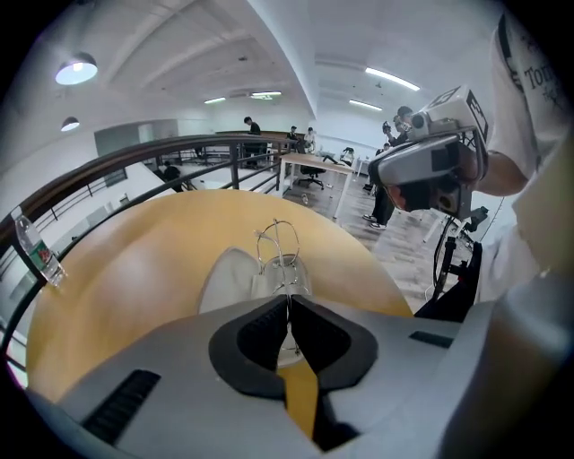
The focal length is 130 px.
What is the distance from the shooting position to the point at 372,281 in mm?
250

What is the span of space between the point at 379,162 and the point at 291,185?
9.516 feet

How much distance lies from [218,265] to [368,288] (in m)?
0.277

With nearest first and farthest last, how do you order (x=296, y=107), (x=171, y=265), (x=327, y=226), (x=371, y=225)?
(x=171, y=265) → (x=327, y=226) → (x=371, y=225) → (x=296, y=107)

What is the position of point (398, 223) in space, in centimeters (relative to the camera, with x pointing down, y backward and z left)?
(-8.3, -214.1, -209.9)

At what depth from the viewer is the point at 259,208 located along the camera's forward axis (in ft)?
1.434

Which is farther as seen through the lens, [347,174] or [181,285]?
[347,174]

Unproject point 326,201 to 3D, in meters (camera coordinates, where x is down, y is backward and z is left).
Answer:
(-0.526, -2.563, -0.750)

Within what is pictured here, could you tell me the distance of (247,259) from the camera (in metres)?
0.219

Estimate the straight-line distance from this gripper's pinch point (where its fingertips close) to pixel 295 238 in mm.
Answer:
226

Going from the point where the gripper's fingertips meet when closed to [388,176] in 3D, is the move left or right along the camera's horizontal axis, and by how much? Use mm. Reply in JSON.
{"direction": "right", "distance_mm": 81}

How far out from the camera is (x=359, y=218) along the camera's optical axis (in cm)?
215.0

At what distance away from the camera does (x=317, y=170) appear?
286.2 centimetres

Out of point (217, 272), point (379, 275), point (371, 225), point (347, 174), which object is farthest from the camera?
point (371, 225)

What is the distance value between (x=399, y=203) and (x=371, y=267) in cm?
19.8

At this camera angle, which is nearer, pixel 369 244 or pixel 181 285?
pixel 181 285

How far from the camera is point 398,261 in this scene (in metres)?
1.375

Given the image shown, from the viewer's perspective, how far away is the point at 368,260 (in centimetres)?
30.0

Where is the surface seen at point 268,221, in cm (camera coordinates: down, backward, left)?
(-1.8, -38.0, 5.4)

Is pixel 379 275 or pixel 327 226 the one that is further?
pixel 327 226

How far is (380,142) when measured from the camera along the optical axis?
14.140 feet

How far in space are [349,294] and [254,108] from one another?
259.46 inches

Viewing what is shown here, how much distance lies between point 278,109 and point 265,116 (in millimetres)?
601

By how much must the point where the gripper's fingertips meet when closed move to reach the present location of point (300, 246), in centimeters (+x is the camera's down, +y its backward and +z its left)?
(-1.1, -20.6, -2.3)

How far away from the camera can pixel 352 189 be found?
3.389 metres

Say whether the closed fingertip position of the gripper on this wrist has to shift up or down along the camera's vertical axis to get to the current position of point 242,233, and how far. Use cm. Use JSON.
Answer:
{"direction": "up", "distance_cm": 4.0}

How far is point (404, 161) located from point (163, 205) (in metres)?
0.631
